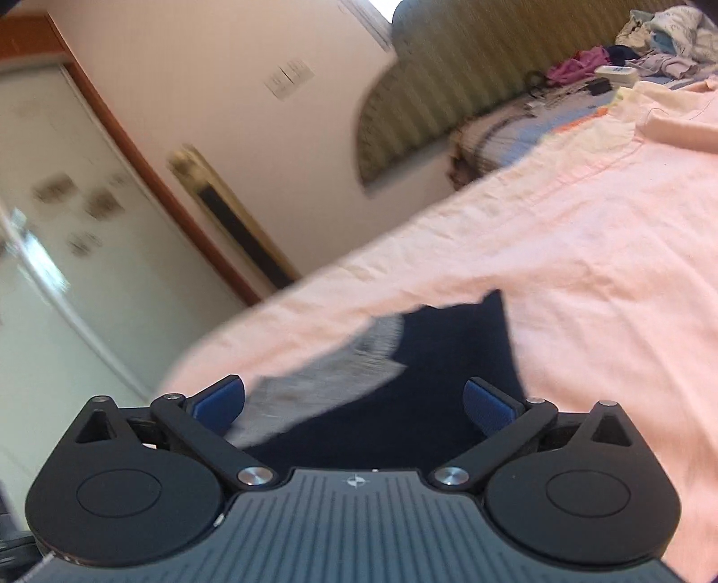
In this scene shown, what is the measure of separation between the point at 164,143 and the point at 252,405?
4.561 feet

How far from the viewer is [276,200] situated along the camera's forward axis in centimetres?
128.8

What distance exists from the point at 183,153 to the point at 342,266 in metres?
0.933

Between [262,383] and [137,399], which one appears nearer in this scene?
[262,383]

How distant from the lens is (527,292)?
0.232 meters

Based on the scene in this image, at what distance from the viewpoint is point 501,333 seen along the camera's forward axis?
0.209 meters

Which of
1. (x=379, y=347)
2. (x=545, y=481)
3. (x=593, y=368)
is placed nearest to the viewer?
(x=545, y=481)

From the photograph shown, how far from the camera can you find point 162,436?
0.075m

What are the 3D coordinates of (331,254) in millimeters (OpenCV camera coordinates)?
(-102, -200, 1408)

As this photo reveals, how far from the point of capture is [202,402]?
9.4 centimetres

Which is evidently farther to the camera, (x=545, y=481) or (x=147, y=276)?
(x=147, y=276)

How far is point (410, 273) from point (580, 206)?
0.204m

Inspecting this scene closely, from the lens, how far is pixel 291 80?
1.054m

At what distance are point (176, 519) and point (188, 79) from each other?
5.129ft

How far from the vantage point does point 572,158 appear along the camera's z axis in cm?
33.1

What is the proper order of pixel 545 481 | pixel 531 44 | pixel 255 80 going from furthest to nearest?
1. pixel 255 80
2. pixel 531 44
3. pixel 545 481

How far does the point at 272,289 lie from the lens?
1.285 meters

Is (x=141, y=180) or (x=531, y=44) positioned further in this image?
(x=141, y=180)

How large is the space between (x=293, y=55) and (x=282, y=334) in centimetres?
112.1

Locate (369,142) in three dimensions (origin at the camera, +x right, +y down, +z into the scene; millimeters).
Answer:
(50, -582, 1132)

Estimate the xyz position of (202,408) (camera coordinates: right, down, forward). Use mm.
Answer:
(-48, 33, 93)

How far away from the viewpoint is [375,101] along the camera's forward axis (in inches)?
41.17

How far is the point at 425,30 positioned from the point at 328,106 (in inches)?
18.53
